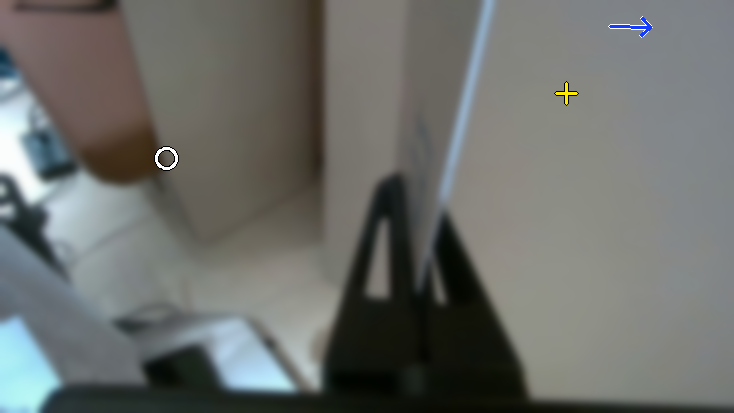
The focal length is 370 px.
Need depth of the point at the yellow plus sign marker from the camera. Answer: roughly 0.370 meters
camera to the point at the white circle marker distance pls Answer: roughly 0.855 meters
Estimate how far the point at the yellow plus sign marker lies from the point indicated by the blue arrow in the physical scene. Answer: roughly 0.083 meters
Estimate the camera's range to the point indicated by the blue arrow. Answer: roughly 0.302 meters
